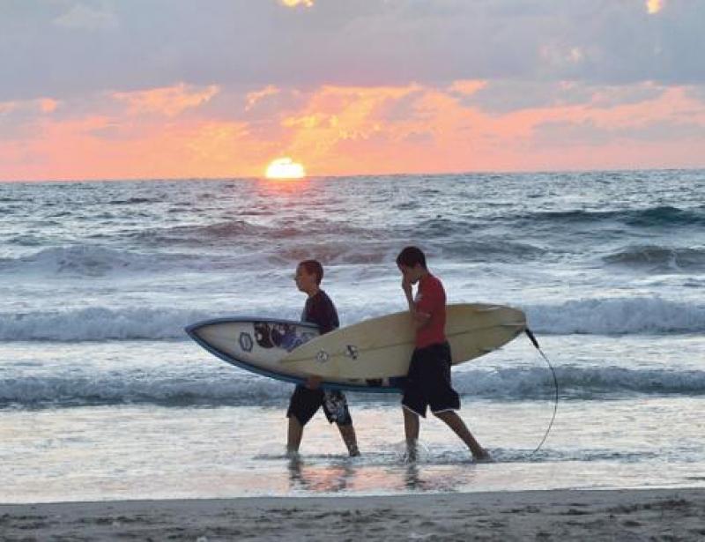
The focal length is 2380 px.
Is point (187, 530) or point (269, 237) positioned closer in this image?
point (187, 530)

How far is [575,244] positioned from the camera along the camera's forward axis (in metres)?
59.6

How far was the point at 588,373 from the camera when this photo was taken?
966 inches

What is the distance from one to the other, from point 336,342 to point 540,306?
17629mm

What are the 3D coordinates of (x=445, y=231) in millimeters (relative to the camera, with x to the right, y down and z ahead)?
(2524, -1077, 64625)

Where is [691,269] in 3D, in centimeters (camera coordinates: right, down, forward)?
(718, -4, 5047)

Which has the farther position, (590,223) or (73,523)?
(590,223)

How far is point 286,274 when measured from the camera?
47.5 meters

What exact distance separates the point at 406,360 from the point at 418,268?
1.66 metres

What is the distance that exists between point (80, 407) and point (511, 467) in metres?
6.76

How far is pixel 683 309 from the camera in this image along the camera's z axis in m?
33.7

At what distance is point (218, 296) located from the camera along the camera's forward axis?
42.1m

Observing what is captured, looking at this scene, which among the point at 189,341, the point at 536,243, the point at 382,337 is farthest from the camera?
the point at 536,243

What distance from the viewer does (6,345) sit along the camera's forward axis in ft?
101

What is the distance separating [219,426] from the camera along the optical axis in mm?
20000

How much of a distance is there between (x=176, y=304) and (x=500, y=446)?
68.8 feet

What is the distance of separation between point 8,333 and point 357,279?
14526 millimetres

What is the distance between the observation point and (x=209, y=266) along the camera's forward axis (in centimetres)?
5203

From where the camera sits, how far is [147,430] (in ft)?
64.1

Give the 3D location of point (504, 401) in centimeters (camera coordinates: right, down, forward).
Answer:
(145, 124, 2266)

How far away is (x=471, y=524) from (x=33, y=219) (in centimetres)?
6879

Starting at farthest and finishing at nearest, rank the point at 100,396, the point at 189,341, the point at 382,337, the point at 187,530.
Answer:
the point at 189,341 > the point at 100,396 > the point at 382,337 > the point at 187,530

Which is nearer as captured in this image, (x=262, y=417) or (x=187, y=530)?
(x=187, y=530)
